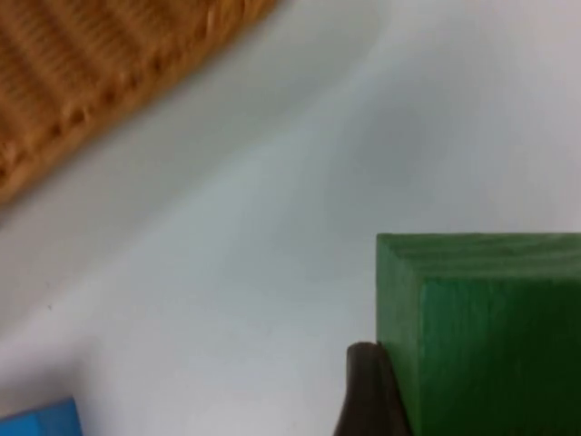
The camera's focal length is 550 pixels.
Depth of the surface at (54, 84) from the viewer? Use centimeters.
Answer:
27.4 cm.
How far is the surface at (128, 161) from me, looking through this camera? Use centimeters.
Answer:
28.4 cm.
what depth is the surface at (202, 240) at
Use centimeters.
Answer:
28.3 cm.
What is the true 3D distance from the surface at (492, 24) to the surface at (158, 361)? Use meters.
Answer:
0.252 m.
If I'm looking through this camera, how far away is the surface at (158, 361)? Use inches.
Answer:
10.8 in.
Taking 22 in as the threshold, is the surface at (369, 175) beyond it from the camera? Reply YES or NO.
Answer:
NO.
